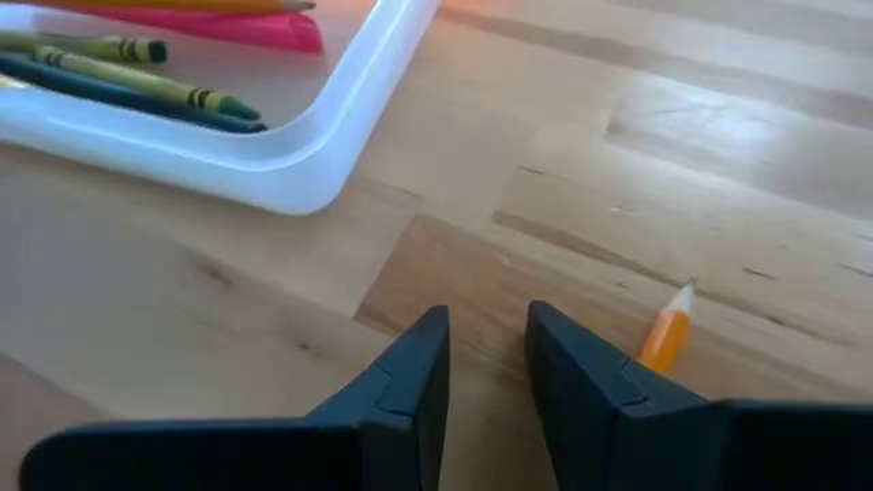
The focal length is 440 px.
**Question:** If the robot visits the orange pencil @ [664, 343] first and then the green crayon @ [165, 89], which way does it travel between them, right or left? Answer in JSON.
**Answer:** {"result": "left"}

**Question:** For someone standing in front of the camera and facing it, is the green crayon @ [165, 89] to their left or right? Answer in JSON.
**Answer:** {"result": "right"}

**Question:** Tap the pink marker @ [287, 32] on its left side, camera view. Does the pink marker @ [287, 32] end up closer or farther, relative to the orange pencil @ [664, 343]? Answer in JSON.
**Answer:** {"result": "closer"}

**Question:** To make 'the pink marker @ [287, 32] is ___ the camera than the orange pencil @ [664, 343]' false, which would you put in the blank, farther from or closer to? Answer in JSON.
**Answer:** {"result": "closer to"}

